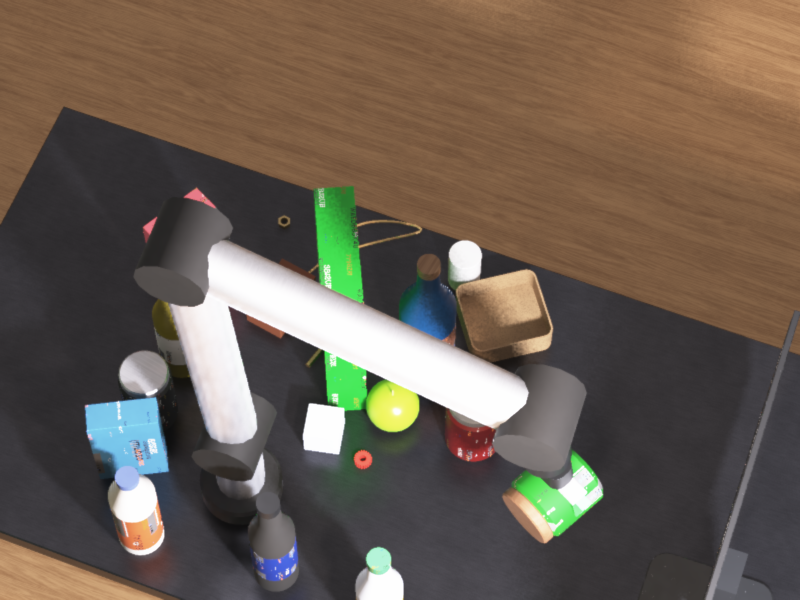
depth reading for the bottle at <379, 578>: 292 cm
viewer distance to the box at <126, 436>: 309 cm
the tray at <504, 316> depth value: 331 cm
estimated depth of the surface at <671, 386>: 326 cm
